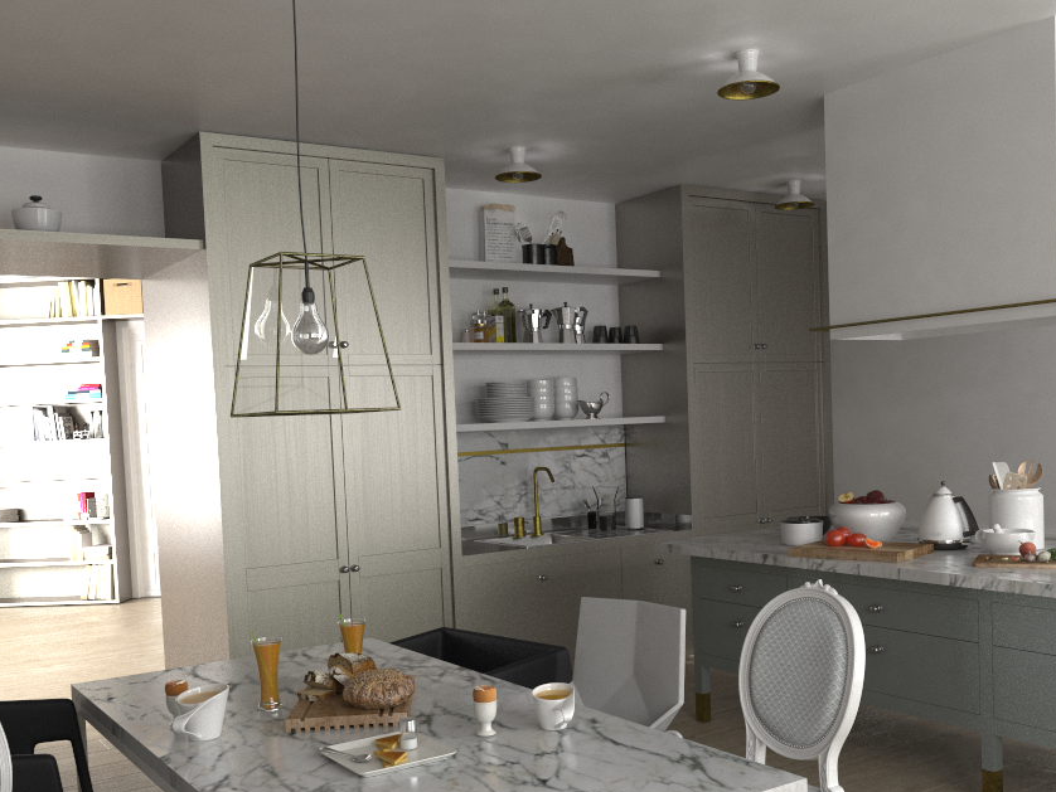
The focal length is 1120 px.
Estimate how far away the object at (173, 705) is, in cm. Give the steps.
Endpoints: (169, 681), (173, 724)
Physical size: about 9.6 cm
Size in pixels = sqrt((173 - 169)^2 + (724 - 681)^2) = 43 px
Depth = focal length * physical size / size in pixels = 1120 * 9.6 / 43 = 250.0 cm
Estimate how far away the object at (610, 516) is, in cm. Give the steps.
Endpoints: (585, 505), (643, 505)
Physical size: about 29.8 cm
Size in pixels = 643 - 585 = 58 px
Depth = focal length * physical size / size in pixels = 1120 * 29.8 / 58 = 575.4 cm
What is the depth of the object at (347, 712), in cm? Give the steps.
Endpoints: (289, 712), (411, 712)
Physical size: about 28.2 cm
Size in pixels = 411 - 289 = 122 px
Depth = focal length * physical size / size in pixels = 1120 * 28.2 / 122 = 258.9 cm
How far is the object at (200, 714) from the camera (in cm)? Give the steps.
Endpoints: (173, 719), (224, 719)
Physical size: about 10.6 cm
Size in pixels = 224 - 173 = 51 px
Depth = focal length * physical size / size in pixels = 1120 * 10.6 / 51 = 232.8 cm
